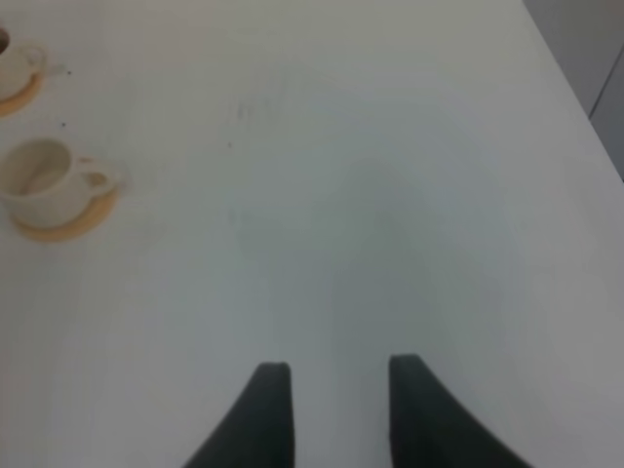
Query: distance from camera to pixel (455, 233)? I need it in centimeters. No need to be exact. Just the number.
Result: 34
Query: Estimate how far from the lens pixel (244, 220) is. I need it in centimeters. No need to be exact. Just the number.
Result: 35
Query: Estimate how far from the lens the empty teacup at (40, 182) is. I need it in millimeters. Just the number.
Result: 363
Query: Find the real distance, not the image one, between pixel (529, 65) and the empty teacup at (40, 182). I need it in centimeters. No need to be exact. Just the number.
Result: 34
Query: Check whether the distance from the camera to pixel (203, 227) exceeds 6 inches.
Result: yes
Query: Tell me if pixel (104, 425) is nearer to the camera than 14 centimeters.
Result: no
